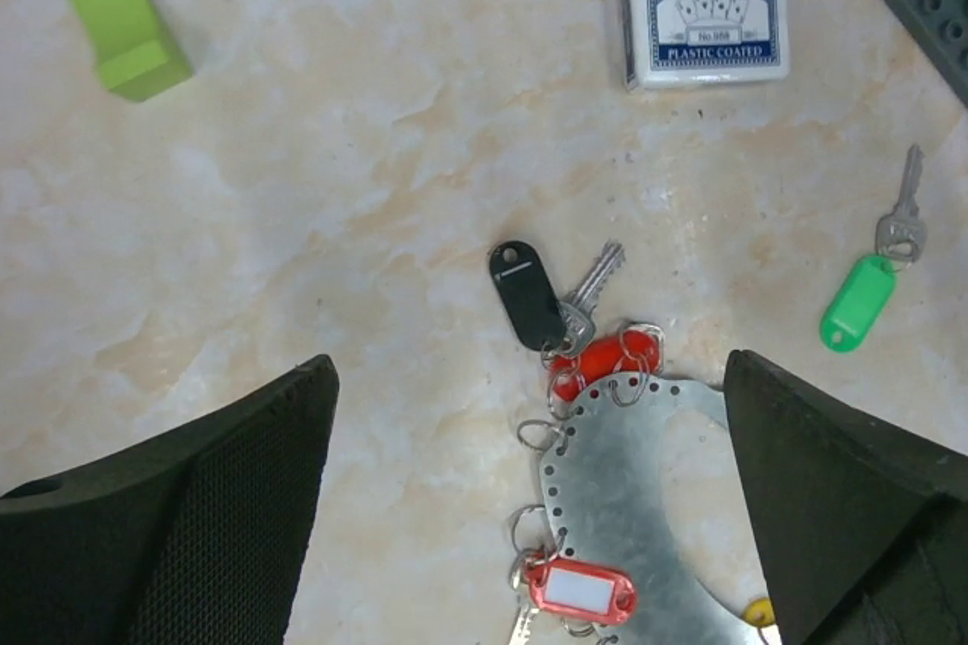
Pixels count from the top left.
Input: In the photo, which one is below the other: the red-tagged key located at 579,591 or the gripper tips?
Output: The red-tagged key located at 579,591 appears below the gripper tips in the photo.
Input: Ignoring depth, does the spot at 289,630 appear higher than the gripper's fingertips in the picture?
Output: No.
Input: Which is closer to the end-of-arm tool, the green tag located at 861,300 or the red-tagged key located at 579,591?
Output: It would be the red-tagged key.
